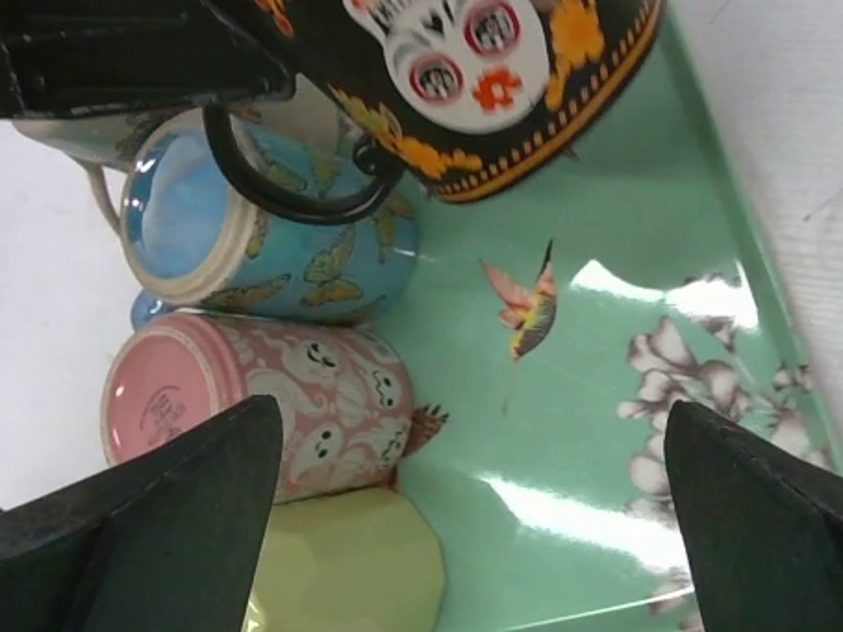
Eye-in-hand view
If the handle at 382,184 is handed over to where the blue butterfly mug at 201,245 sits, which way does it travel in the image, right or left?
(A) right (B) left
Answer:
(B) left
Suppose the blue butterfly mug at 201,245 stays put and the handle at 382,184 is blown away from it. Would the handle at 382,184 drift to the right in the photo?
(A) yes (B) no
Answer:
(A) yes
